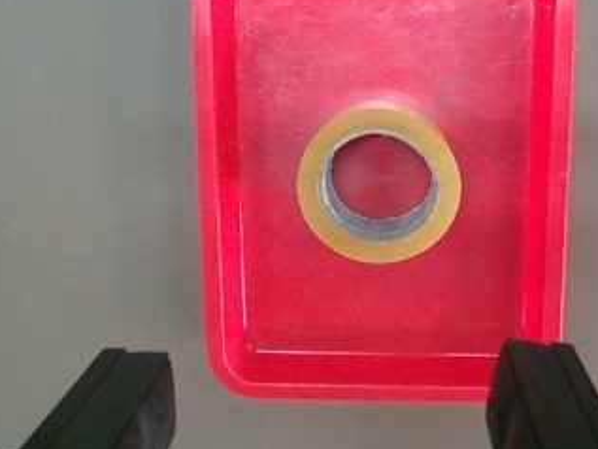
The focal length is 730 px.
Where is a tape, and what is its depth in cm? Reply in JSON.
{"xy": [376, 240], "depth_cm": 51.3}
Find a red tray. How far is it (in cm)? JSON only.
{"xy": [385, 89], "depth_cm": 54.1}
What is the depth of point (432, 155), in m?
0.496
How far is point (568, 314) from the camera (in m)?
0.564
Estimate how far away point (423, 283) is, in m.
0.564
